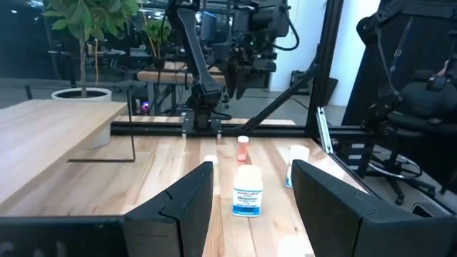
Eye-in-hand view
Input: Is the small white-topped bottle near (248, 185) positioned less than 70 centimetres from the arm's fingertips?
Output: Yes
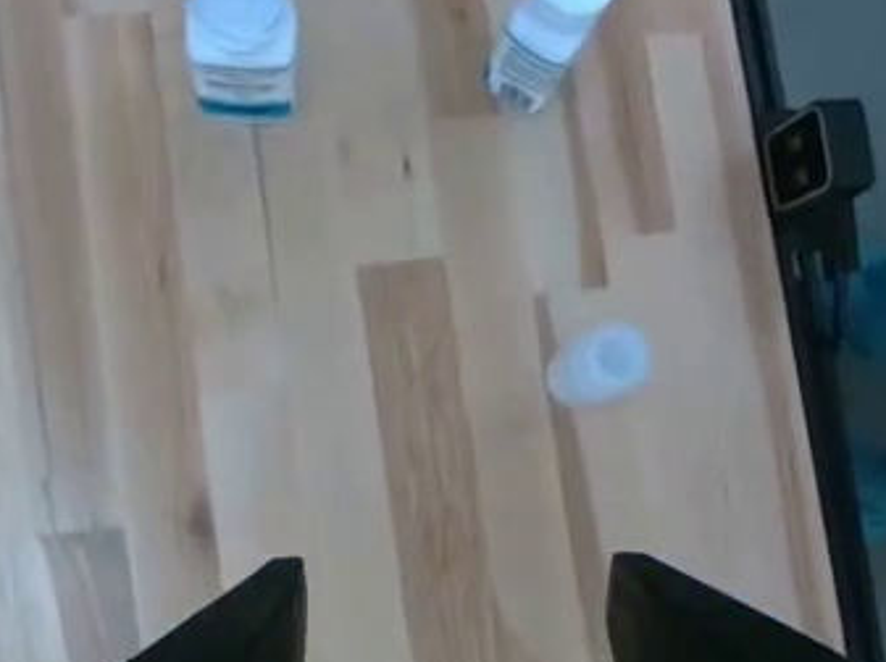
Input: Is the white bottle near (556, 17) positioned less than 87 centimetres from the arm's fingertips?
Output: Yes
